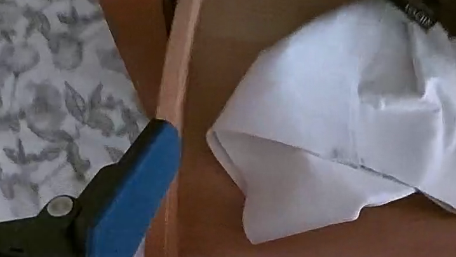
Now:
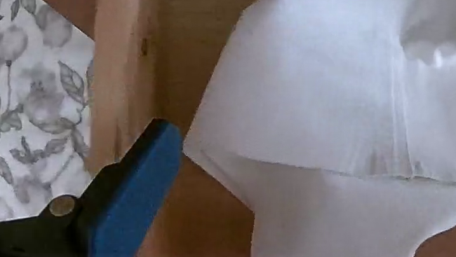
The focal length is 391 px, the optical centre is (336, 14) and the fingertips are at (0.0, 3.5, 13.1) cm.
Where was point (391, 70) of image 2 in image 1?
[350, 104]
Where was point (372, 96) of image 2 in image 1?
[337, 115]
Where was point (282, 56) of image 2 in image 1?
[283, 82]
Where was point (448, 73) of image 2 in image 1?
[388, 114]
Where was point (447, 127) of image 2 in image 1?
[384, 145]
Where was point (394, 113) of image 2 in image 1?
[350, 129]
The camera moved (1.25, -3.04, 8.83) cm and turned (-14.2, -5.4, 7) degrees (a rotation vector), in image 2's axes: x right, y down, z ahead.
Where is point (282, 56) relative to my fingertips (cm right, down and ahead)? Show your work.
Same point in image 1: (283, 82)
Lens distortion: small
With the camera's turn undone = (283, 82) rotated by (14.2, 5.4, -7) degrees = (323, -12)
Shift in y = -12 - 56 = -68 px
Pixels from centre = -12 - 14 = -26 px
Depth = (focal length * move down - pixels from centre * move ahead) / shift = (391 * (-3.04) - (-26) * 8.83) / (-68) = (-1188.64 - (-229.58)) / (-68) = -959.06 / (-68) = 14.1 cm
Right of the camera = (x - centre x) * depth / focal length = (282 - 336) * 14.1 / 391 = -1.9 cm
Down from the camera = (y - centre y) * depth / focal length = (56 - 14) * 14.1 / 391 = 1.5 cm
Offset = (right, down, depth) - fingertips = (-1.9, 1.5, 14.1) - (0.0, 3.5, 13.1) = (-1.9, -2.0, 1.0) cm
Would closing now pinch that exact spot? no
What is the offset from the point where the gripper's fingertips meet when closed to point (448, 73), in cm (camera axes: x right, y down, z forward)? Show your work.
Same point in image 1: (388, 114)
Lens distortion: small
With the camera's turn undone = (388, 114) rotated by (14.2, 5.4, -7) degrees = (430, 7)
Shift in y = 7 - 73 = -66 px
Pixels from centre = 7 - 14 = -7 px
Depth = (focal length * move down - pixels from centre * move ahead) / shift = (391 * (-3.04) - (-7) * 8.83) / (-66) = (-1188.64 - (-61.81)) / (-66) = -1126.83 / (-66) = 17.1 cm
Right of the camera: about 5.1 cm
Down from the camera: about 2.7 cm
Offset = (right, down, depth) - fingertips = (5.1, 2.7, 17.1) - (0.0, 3.5, 13.1) = (5.1, -0.8, 4.0) cm
Would closing now pinch that exact spot? no
